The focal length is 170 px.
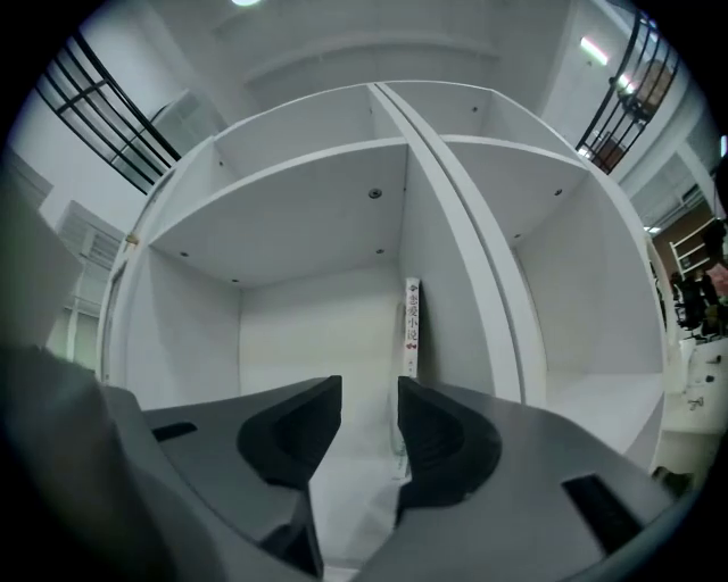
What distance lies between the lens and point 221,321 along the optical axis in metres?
0.305

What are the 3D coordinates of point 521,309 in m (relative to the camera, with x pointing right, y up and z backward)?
(0.082, -0.010, -0.072)

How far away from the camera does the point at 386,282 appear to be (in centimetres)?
34.4

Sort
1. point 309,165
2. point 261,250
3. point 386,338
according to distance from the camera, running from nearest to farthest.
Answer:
point 309,165, point 261,250, point 386,338

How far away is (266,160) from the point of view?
360 millimetres

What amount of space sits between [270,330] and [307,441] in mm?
337

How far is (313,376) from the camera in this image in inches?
12.10

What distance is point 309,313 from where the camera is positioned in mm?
346

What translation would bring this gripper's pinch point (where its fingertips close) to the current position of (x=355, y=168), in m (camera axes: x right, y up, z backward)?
(-0.003, 0.175, -0.042)

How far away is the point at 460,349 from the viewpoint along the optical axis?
0.348 feet

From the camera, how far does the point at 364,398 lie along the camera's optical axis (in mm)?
287

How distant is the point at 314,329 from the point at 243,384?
223 millimetres

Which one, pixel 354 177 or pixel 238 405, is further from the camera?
pixel 354 177

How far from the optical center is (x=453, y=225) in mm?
94

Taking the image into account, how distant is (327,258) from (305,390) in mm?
258

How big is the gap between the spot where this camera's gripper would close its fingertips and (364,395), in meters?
0.229

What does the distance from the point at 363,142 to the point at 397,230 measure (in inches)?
5.43

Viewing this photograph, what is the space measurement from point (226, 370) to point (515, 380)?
0.454 metres

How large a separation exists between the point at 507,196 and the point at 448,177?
0.530 ft

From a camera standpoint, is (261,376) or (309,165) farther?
(261,376)

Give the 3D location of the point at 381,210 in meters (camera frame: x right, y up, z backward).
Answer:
(0.021, 0.105, -0.209)

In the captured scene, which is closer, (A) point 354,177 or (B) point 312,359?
(A) point 354,177

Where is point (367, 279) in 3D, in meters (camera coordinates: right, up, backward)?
(0.005, 0.026, -0.351)

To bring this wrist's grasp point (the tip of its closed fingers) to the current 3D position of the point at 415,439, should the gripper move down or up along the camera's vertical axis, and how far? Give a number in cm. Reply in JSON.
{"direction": "down", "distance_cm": 2.6}

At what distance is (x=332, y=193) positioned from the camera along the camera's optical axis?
6.90 inches

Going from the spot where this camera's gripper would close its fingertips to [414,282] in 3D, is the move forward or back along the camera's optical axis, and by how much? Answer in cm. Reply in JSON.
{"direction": "forward", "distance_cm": 7.5}

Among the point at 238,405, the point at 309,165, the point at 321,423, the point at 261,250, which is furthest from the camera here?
the point at 261,250
